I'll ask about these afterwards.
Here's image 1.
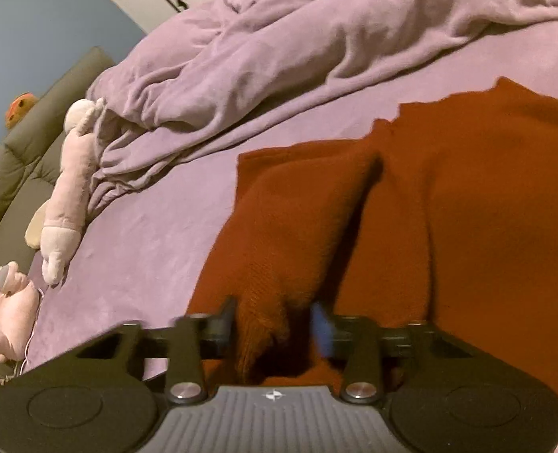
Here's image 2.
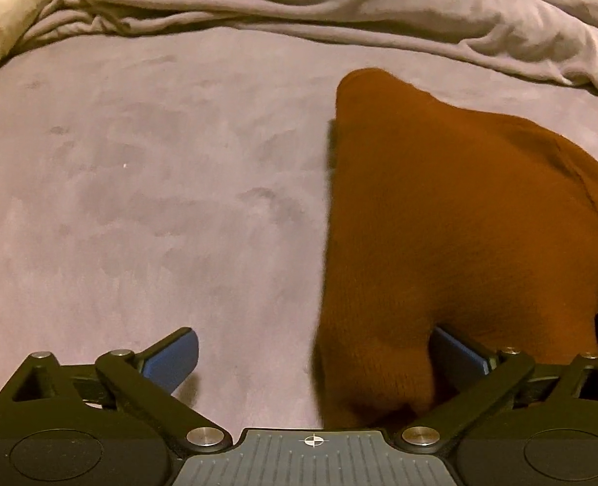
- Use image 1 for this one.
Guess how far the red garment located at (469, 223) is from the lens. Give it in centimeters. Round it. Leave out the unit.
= 13
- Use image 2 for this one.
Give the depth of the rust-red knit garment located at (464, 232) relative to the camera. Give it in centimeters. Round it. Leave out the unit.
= 15
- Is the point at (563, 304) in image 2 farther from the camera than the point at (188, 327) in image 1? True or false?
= True.
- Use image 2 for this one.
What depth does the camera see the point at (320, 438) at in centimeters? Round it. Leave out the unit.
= 6
